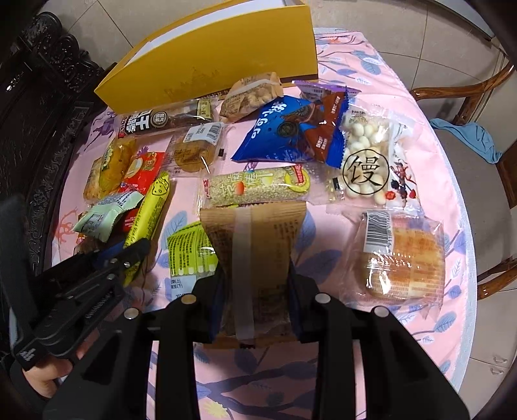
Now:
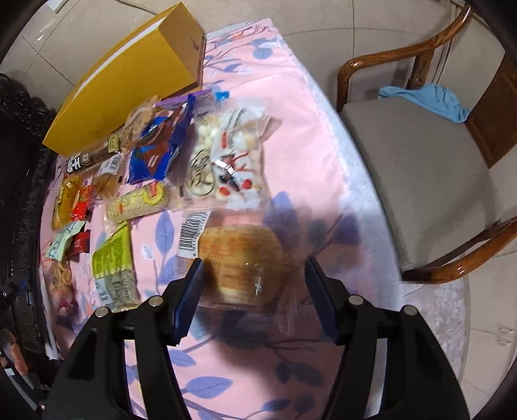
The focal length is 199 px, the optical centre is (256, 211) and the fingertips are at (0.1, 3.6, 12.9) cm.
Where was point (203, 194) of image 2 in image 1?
[366, 192]
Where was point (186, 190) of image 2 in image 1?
[341, 184]
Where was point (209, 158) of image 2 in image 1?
[383, 160]
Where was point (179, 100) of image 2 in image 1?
[320, 87]
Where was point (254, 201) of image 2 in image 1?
[413, 210]
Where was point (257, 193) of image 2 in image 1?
[416, 203]
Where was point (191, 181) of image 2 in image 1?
[353, 177]
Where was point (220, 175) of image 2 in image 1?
[393, 180]
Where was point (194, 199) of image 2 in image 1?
[348, 196]
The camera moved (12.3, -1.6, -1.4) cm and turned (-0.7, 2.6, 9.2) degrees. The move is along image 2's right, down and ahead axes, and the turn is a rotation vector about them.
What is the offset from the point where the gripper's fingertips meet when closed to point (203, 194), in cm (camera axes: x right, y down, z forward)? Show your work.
Same point in image 1: (366, 192)
Lens distortion: too large to triangulate
Estimated depth ≈ 16.5 cm
Right of the camera ≈ -4.6 cm
Down from the camera ≈ -1.5 cm
Offset = (right, down, depth) − fingertips = (-4.6, -1.5, 16.5) − (0.1, 3.6, 12.9) = (-4.7, -5.1, 3.6) cm
Between the fingers? no
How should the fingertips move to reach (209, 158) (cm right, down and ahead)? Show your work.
Same point in image 1: (383, 160)
Lens distortion: too large to triangulate
Estimated depth ≈ 15.2 cm
Right of the camera ≈ -3.8 cm
Down from the camera ≈ -4.2 cm
Offset = (right, down, depth) − fingertips = (-3.8, -4.2, 15.2) − (0.1, 3.6, 12.9) = (-3.9, -7.8, 2.3) cm
Between the fingers? no
